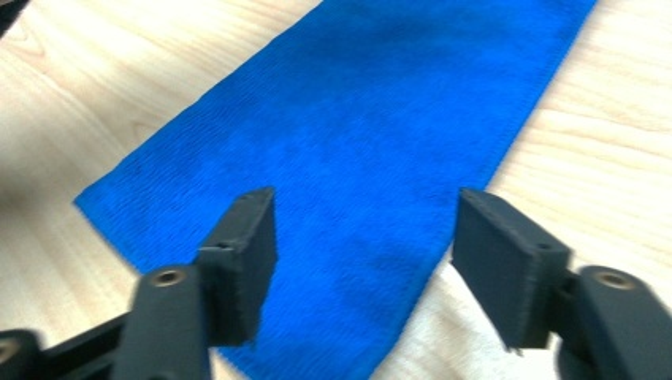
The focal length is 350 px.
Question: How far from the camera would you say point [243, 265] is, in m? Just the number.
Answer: 0.07

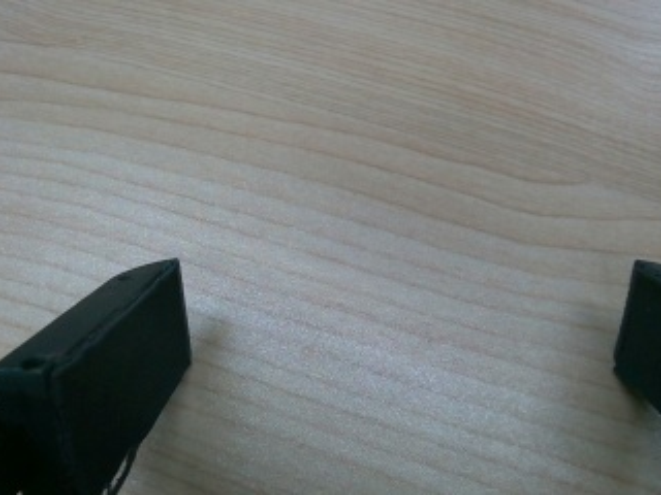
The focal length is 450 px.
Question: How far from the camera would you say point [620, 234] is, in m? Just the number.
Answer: 0.11

